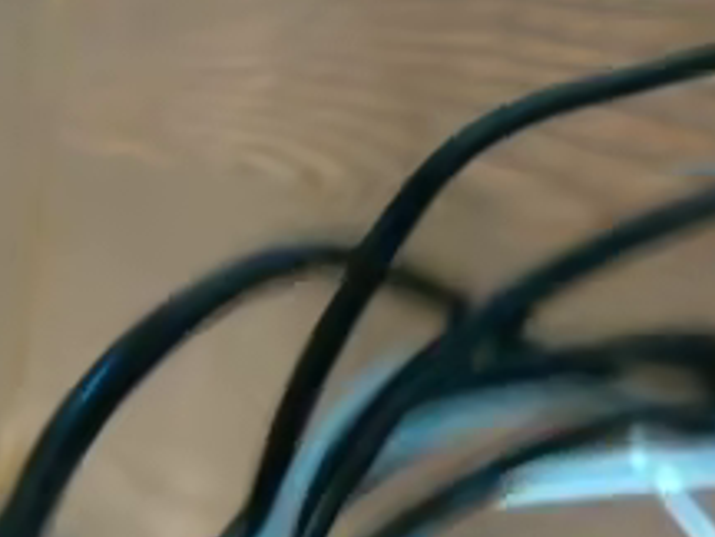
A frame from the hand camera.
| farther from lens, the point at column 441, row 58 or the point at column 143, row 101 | the point at column 143, row 101 |
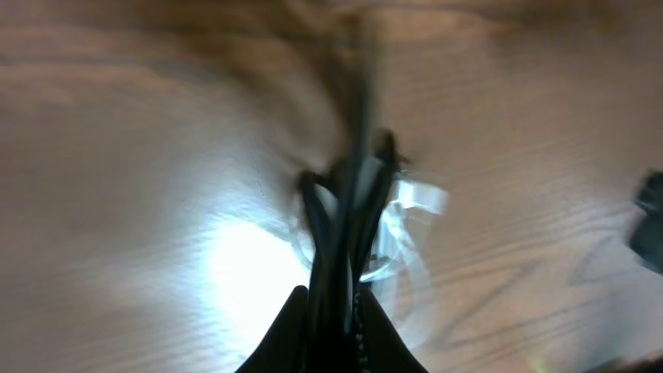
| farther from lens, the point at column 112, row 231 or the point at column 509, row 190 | the point at column 509, row 190 |
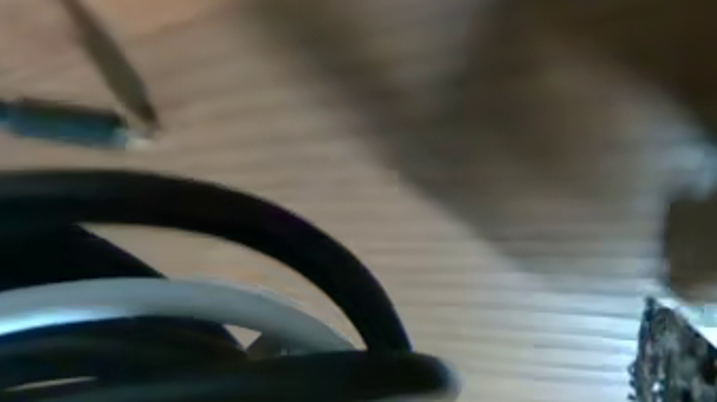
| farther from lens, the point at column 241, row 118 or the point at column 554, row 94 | the point at column 241, row 118 |
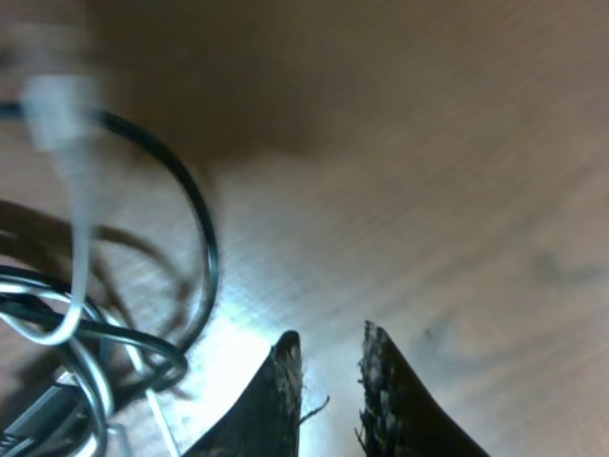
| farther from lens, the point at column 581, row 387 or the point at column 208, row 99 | the point at column 581, row 387 |
